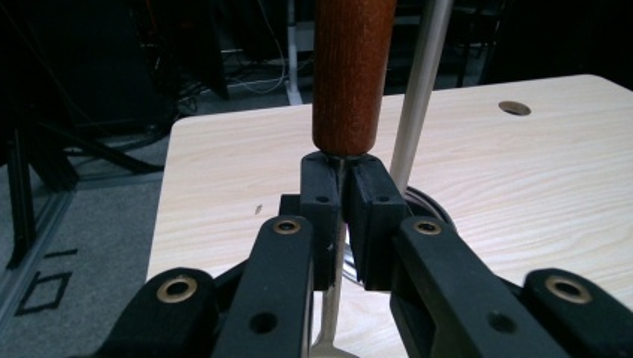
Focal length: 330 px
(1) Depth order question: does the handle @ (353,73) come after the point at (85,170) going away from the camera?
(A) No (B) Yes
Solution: A
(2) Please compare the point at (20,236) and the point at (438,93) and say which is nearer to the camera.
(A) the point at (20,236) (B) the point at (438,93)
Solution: B
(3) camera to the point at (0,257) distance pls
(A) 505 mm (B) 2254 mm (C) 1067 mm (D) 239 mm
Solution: C
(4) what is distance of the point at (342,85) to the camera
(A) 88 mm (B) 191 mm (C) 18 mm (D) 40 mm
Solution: A
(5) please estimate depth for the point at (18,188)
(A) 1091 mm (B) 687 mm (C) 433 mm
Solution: A
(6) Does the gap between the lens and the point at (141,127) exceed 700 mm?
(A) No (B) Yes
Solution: B
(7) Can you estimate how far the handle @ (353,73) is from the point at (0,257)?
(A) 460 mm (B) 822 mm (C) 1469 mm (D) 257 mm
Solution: C
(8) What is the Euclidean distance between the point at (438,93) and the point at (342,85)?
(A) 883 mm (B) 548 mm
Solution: B
